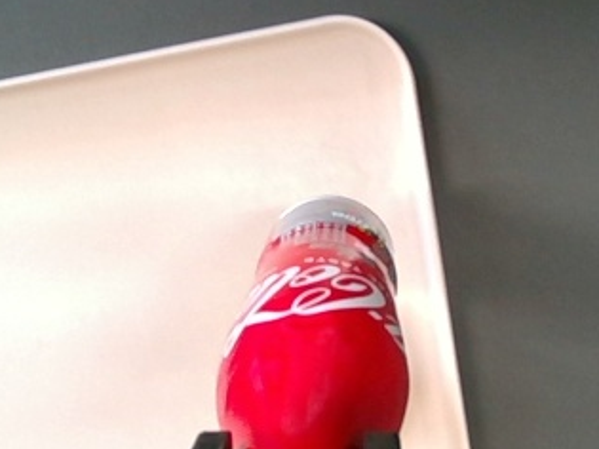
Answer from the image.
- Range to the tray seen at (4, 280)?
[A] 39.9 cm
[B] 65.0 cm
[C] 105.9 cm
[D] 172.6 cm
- A
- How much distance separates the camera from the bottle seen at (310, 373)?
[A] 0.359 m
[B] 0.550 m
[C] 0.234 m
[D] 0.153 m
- D
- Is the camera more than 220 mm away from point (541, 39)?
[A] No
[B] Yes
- B
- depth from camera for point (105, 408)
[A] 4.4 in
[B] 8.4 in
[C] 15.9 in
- C
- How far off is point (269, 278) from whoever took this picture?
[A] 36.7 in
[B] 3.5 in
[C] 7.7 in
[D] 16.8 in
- C
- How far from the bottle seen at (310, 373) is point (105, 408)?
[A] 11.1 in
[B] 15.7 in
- A
